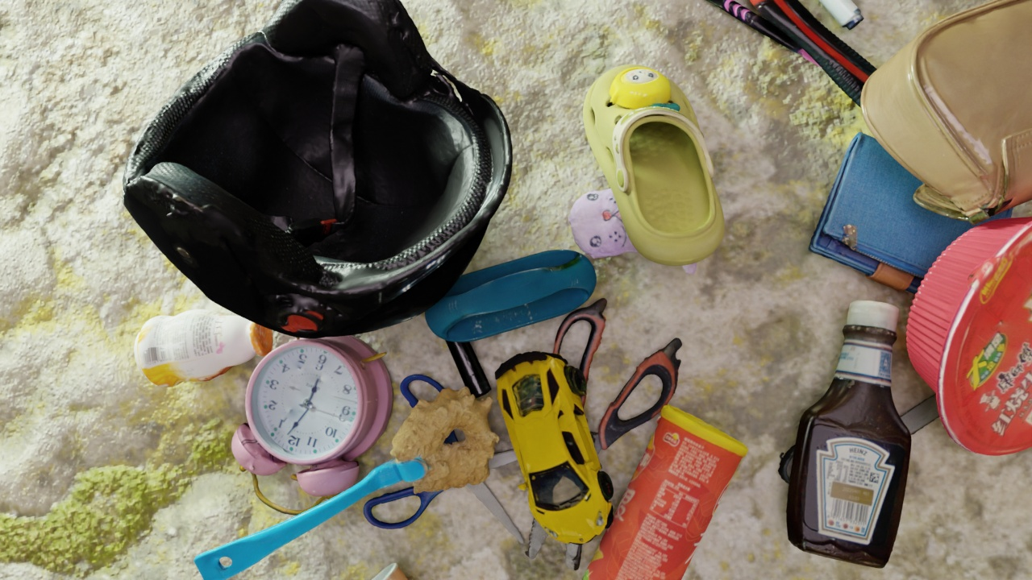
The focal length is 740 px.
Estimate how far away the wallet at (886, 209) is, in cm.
58.5
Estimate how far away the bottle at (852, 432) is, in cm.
56.6
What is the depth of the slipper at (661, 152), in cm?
57.3
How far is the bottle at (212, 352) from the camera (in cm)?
63.8
